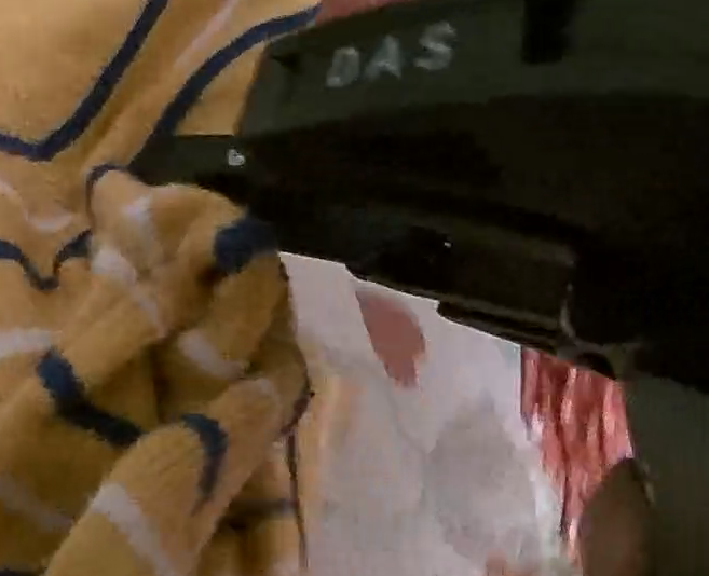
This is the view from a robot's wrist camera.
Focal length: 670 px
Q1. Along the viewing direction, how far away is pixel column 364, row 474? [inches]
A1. 11.9 in

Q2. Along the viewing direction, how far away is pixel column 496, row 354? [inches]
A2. 17.9 in

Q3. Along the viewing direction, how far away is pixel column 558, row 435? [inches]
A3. 18.0 in

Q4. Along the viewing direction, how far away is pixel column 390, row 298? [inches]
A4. 15.3 in

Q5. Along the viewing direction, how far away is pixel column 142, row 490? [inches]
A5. 3.4 in

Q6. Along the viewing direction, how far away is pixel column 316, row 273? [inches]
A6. 13.9 in

